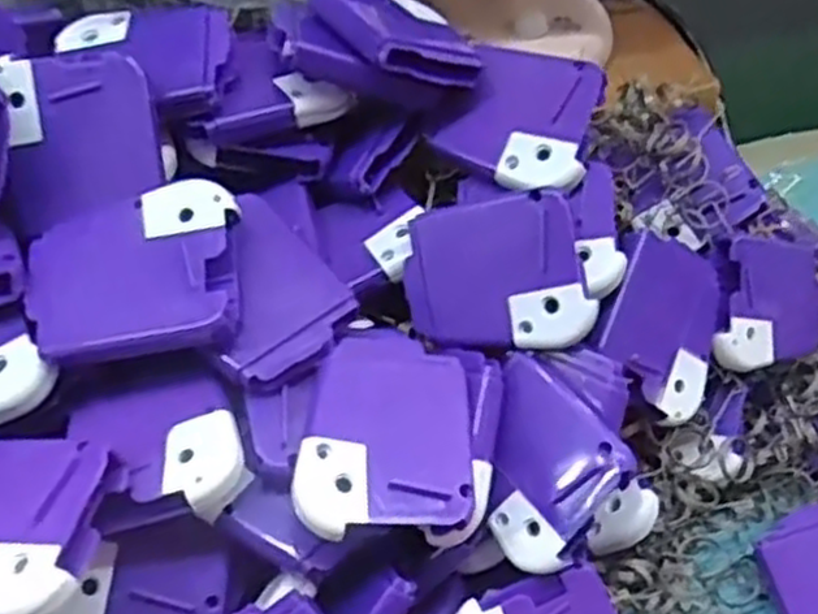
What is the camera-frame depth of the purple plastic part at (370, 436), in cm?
27.6
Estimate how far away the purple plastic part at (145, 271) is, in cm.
27.6
